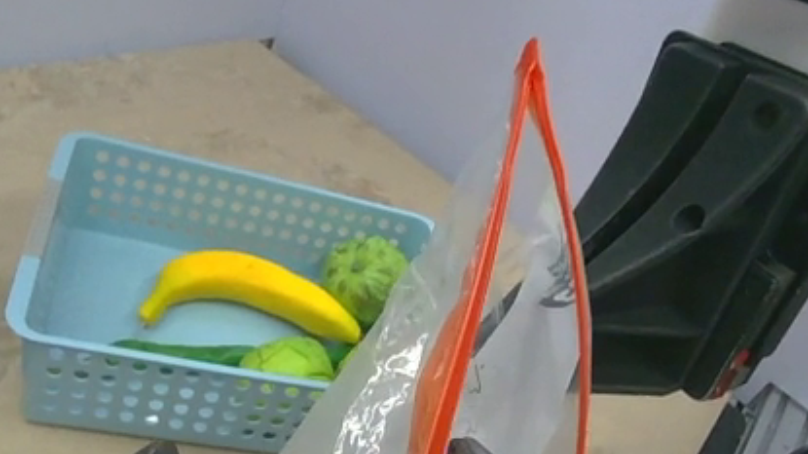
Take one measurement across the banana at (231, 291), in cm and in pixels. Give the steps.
Physical size: about 13.1 cm
Opposite edges: (156, 286), (335, 300)
Size in the image = sqrt((335 - 156)^2 + (300 - 286)^2) = 180 px
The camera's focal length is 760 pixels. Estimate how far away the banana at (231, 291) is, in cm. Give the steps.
Distance = focal length * physical size / size in the image = 760 * 13.1 / 180 = 55.3 cm
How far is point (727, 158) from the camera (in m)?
0.21
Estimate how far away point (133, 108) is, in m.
0.74
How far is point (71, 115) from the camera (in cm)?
69.9
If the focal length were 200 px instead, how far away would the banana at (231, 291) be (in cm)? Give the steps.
Distance = focal length * physical size / size in the image = 200 * 13.1 / 180 = 14.6 cm
